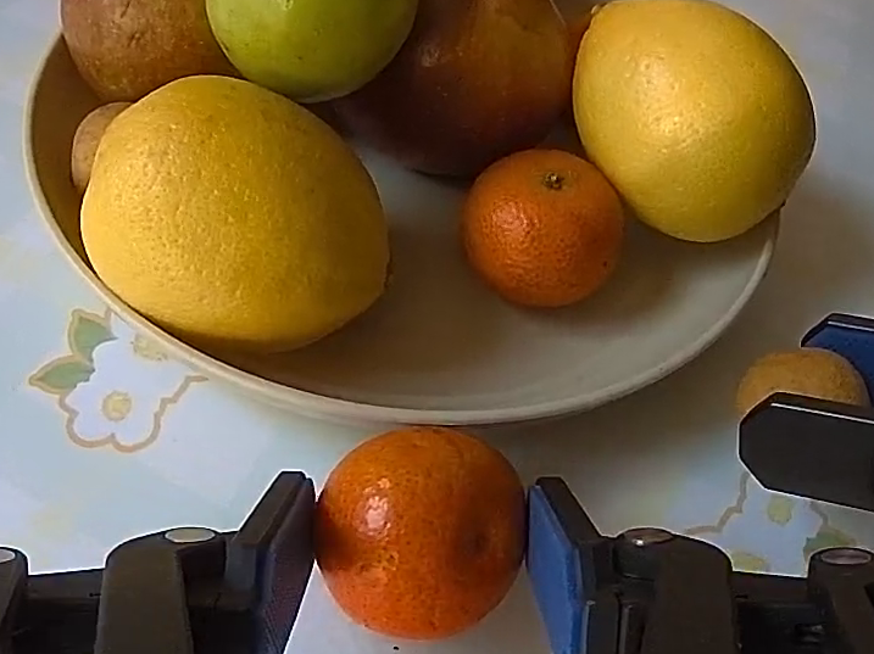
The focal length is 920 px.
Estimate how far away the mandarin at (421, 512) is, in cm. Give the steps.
Actual span ~ 3.5 cm
Edges: (421, 428), (421, 641)
Apparent span = 641 - 428 = 213 px
Distance from the camera = focal length * actual span / apparent span = 920 * 3.5 / 213 = 15.1 cm
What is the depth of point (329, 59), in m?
0.178
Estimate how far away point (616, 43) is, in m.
0.199
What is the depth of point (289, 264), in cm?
16.6
